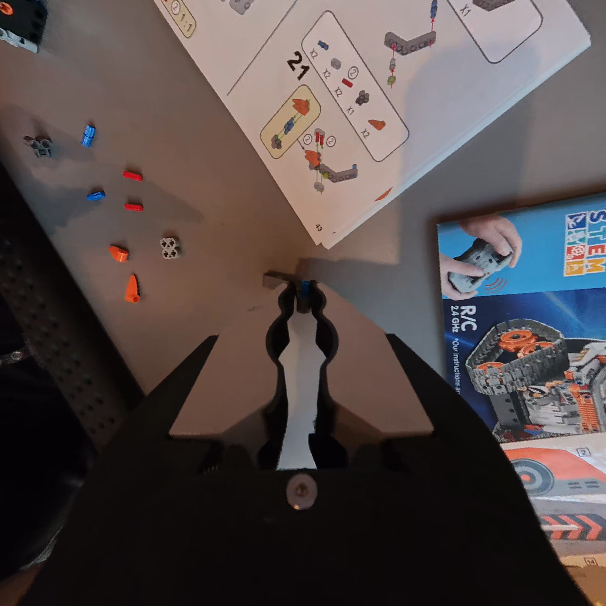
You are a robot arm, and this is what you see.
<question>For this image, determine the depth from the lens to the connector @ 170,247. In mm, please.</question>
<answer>Approximately 198 mm.</answer>
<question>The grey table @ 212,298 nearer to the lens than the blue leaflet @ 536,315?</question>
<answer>No.</answer>
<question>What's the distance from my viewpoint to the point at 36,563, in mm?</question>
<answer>Approximately 304 mm.</answer>
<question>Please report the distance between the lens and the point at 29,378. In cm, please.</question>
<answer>Approximately 32.2 cm.</answer>
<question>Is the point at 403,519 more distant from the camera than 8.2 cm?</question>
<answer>No.</answer>
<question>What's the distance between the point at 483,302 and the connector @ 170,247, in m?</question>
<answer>Approximately 0.202 m.</answer>
